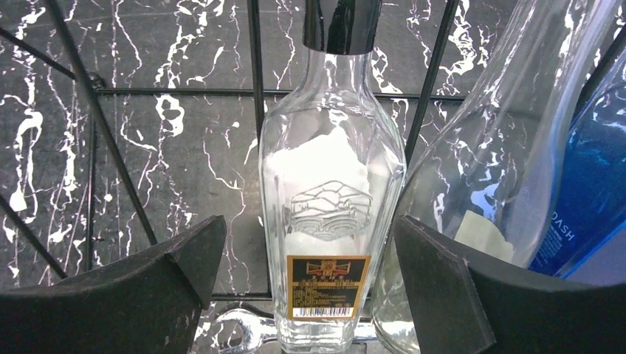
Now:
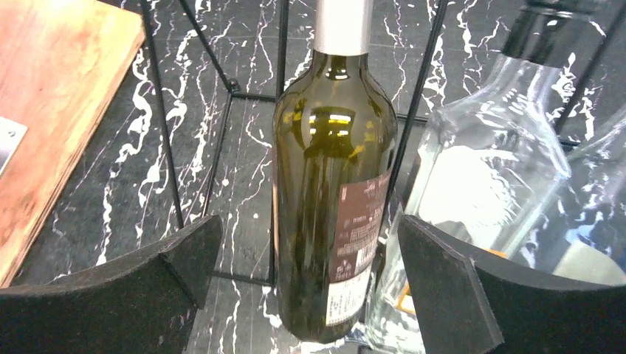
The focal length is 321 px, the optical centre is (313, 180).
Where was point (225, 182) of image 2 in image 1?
[108, 197]
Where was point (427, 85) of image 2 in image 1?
hidden
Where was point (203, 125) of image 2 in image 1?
[68, 135]
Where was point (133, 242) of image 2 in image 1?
[10, 284]
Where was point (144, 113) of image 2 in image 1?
out of view
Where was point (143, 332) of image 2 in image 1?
on the gripper
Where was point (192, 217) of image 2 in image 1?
[76, 243]
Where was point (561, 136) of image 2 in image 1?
[461, 92]
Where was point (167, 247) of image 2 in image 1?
on the gripper
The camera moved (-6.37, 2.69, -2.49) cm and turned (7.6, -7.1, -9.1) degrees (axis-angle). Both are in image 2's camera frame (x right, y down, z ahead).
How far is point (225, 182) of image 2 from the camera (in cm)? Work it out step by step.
Same point in image 1: (108, 197)
Lens distortion: small
Without the rotation = (108, 197) rotated by (-7.6, 7.1, 9.1) degrees = (155, 210)
Parallax in x = 155 - 225 = -70 px
Pixels from centre = 155 - 313 = -158 px
Depth = (focal length × move right - pixels from centre × move ahead) / parallax = (321 × (-6.37) - (-158) × (-2.49)) / (-70) = (-2044.77 - 393.42) / (-70) = -2438.19 / (-70) = 34.8 cm
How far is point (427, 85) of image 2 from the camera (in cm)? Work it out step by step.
Same point in image 1: hidden, so can't triangulate
Estimated depth ≈ 35.2 cm
